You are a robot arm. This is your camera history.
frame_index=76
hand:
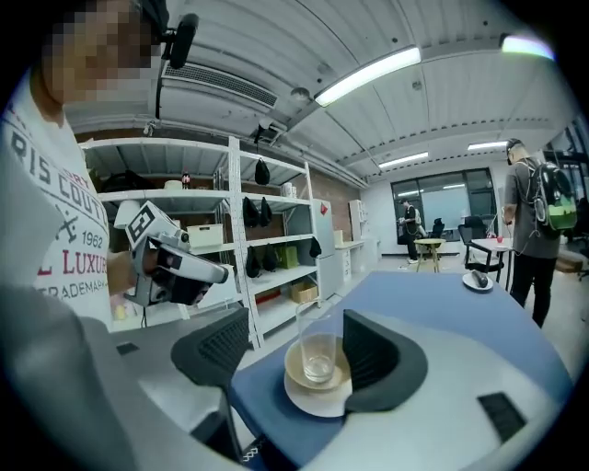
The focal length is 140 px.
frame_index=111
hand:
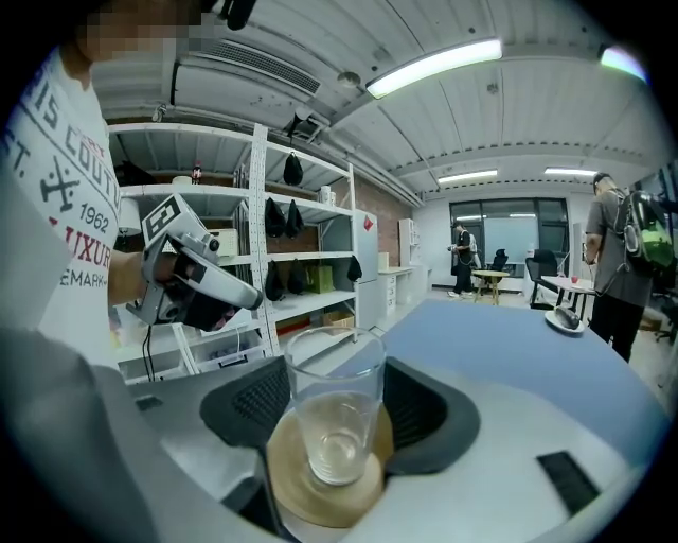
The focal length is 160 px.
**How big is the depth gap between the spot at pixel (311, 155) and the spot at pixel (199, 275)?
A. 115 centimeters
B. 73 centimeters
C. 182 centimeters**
C

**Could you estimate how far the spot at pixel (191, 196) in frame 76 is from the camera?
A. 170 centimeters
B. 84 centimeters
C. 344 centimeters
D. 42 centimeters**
B

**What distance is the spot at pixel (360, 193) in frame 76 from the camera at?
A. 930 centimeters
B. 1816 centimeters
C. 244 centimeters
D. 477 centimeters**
D

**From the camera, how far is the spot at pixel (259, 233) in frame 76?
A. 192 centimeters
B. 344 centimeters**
A

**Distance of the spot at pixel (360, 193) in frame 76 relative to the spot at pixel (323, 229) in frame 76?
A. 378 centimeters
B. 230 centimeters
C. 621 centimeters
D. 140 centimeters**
A

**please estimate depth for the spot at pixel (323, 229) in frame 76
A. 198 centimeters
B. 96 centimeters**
A

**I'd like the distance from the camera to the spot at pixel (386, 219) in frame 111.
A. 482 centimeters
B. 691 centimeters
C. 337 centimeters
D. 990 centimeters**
C

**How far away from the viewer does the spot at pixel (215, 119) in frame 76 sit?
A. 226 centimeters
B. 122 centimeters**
B

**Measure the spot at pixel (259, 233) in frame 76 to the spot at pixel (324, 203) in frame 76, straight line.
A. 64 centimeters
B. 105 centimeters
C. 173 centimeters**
B

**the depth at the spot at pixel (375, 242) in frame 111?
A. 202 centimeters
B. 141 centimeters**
A

